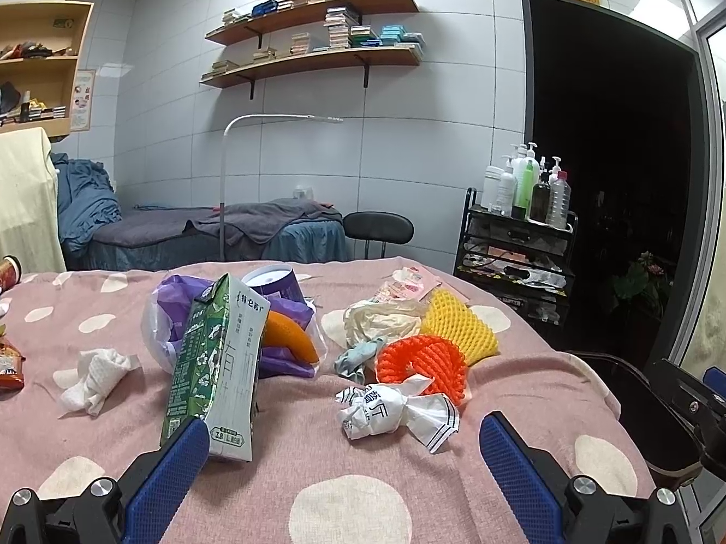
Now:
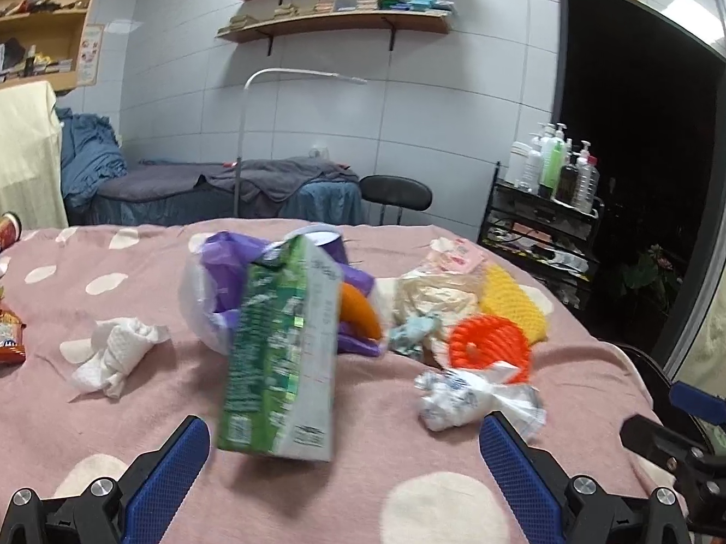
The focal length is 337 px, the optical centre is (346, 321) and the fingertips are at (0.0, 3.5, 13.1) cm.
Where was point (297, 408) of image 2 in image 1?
[216, 412]
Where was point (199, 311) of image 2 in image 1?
[154, 340]
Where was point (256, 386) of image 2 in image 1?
[186, 394]
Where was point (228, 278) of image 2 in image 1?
[182, 314]
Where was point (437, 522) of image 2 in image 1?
[341, 517]
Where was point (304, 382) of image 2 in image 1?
[224, 392]
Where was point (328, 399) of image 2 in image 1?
[249, 408]
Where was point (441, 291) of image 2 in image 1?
[388, 317]
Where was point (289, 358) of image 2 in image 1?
[210, 372]
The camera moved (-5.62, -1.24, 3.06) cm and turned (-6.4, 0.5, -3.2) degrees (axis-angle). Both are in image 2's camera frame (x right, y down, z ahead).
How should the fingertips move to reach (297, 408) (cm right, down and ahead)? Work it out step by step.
Same point in image 1: (216, 412)
Lens distortion: too large to triangulate
Depth ≈ 15.2 cm
Right of the camera ≈ -2.3 cm
Down from the camera ≈ 4.1 cm
From the fingertips = (right, down, depth) - fingertips = (-2.3, 4.1, 15.2) - (0.0, 3.5, 13.1) = (-2.3, 0.6, 2.1) cm
If I closed now, would that point be between the fingertips? no
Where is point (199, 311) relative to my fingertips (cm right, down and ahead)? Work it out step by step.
Same point in image 1: (154, 340)
Lens distortion: too large to triangulate
Depth ≈ 19.2 cm
Right of the camera ≈ -9.0 cm
Down from the camera ≈ -0.6 cm
From the fingertips = (right, down, depth) - fingertips = (-9.0, -0.6, 19.2) - (0.0, 3.5, 13.1) = (-9.0, -4.1, 6.1) cm
If I closed now, would that point be between the fingertips? no
